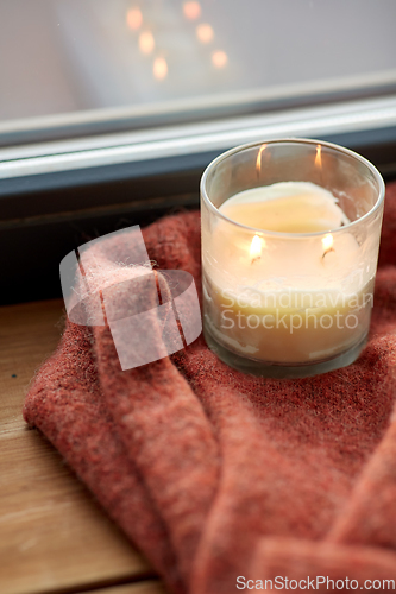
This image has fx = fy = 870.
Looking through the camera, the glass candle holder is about 37.6 centimetres away.
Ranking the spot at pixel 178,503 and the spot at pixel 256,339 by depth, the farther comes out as the spot at pixel 256,339.
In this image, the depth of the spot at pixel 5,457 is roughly 38.7 centimetres.
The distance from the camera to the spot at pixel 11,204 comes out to 44.0 centimetres.
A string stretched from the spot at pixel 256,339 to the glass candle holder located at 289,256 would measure 4.5 centimetres.
